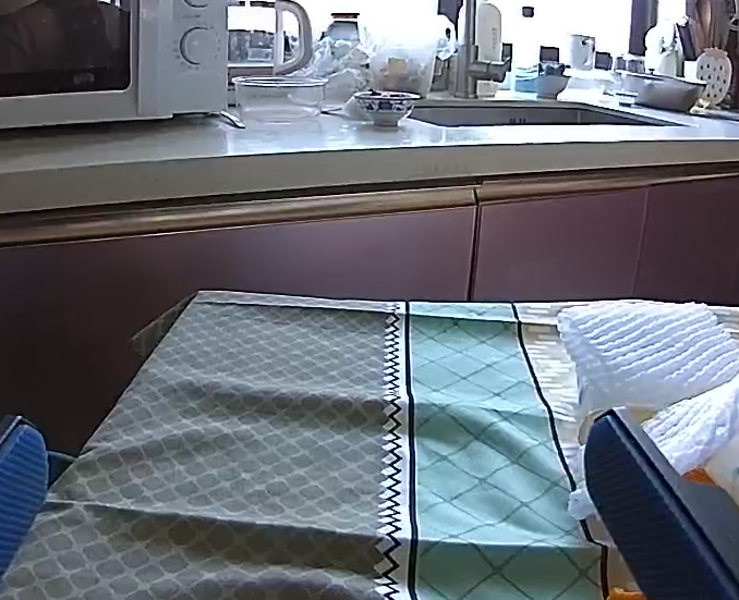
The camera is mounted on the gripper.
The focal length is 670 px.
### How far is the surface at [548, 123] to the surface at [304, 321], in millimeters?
994 millimeters.

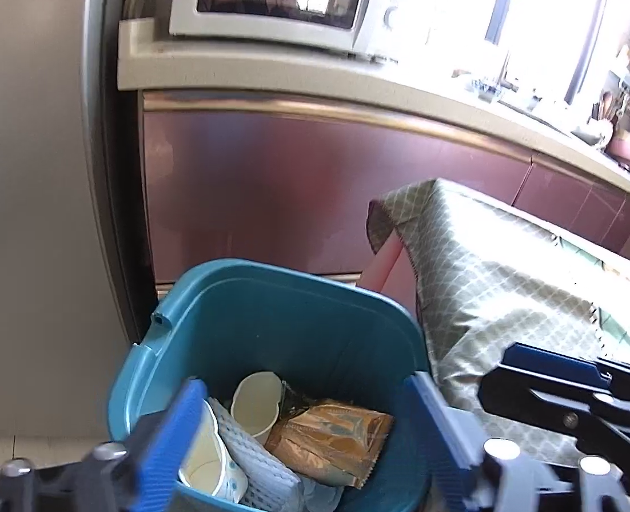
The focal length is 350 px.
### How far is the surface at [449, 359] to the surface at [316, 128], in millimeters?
378 millimeters.

